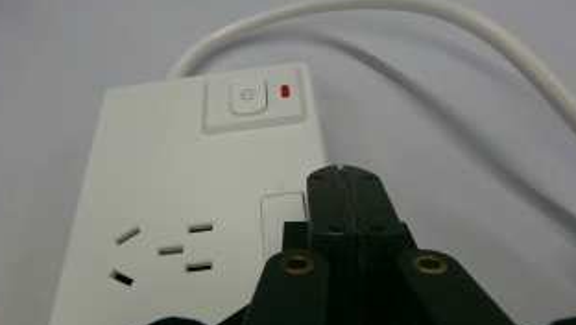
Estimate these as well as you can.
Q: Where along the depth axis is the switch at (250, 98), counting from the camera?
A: 15.0 cm.
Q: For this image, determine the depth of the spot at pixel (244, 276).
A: 11.4 cm.
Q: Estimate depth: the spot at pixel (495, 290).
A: 12.6 cm.
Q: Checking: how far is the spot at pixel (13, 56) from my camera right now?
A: 22.8 cm.
